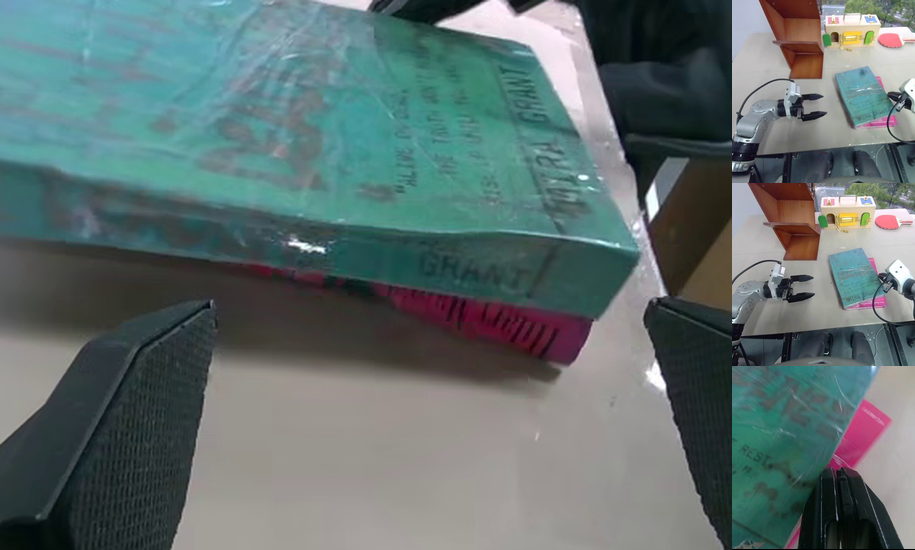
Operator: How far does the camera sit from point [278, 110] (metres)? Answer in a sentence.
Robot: The distance from the camera to point [278, 110] is 0.224 m.
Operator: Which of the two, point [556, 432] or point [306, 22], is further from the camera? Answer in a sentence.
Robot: In terms of distance to the camera, between point [556, 432] and point [306, 22] the larger belongs to point [306, 22].
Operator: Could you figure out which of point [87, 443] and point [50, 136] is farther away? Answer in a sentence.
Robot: Of point [87, 443] and point [50, 136], the camera is farther from point [50, 136].
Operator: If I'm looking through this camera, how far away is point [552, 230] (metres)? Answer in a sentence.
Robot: In this image, the depth of point [552, 230] is roughly 0.196 m.
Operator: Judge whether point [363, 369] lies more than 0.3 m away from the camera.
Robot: no
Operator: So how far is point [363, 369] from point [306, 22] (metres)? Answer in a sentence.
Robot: As the crow flies, point [363, 369] to point [306, 22] is 0.170 m.
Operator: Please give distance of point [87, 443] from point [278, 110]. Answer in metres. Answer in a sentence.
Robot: A string stretched from point [87, 443] to point [278, 110] would measure 0.178 m.
